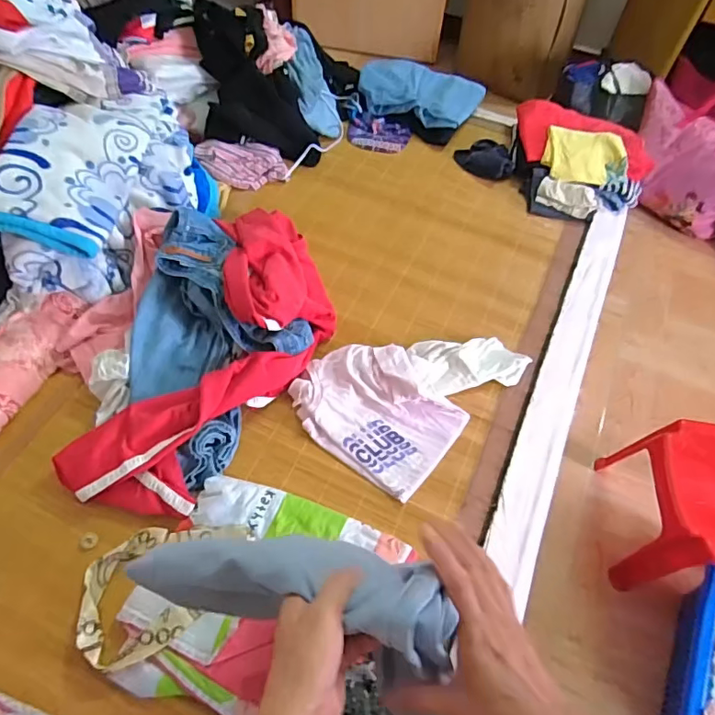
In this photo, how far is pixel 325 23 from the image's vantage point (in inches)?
96.64

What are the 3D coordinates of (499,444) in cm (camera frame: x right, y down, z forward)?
(23.9, 14.6, 86.4)

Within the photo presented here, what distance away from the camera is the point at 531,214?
3.874 feet

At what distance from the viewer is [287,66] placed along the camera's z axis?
46.64 inches

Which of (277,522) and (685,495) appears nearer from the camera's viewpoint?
(277,522)

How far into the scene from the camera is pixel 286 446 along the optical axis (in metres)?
0.86

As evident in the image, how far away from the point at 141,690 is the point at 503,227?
1058 mm

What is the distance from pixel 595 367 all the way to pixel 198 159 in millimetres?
1305

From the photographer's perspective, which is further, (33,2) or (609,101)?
(609,101)

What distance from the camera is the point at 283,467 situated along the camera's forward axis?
84.0 centimetres

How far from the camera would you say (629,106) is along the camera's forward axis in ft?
6.10

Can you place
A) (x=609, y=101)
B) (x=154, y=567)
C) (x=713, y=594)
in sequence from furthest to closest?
(x=609, y=101) → (x=713, y=594) → (x=154, y=567)

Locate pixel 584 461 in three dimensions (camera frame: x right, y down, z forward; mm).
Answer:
(638, 294, 1443)

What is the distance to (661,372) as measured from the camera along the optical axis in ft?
5.34

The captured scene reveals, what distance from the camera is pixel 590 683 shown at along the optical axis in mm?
1180

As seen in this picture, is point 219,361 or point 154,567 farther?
point 219,361

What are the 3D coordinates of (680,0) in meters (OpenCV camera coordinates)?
(1.090, -1.205, 1.729)

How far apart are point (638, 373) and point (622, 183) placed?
2.063 feet

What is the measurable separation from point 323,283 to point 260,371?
27.4cm

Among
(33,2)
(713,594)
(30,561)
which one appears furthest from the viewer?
(713,594)

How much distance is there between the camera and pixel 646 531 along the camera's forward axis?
1223 millimetres

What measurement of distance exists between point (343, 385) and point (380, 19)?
2.17 meters

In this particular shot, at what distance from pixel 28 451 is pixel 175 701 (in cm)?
45.5
